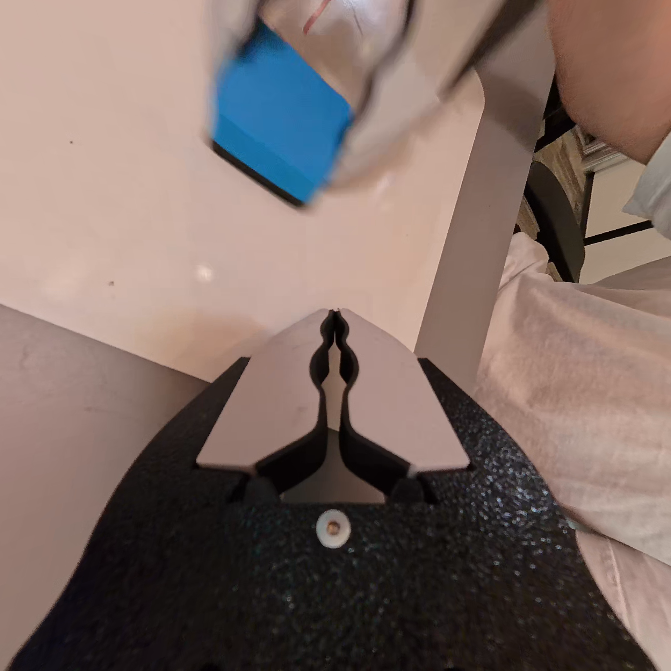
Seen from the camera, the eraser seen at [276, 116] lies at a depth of 11.2 centimetres.
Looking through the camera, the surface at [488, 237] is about 24.9 centimetres away.
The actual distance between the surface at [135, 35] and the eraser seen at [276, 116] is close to 5.8 centimetres.
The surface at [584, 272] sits 217.0 centimetres from the camera.
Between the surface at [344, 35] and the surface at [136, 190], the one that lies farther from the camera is the surface at [344, 35].
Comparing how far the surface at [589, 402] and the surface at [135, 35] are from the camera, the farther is the surface at [589, 402].
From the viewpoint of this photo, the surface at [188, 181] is 11.3 centimetres away.
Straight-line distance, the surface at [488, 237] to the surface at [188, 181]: 23.8 centimetres.
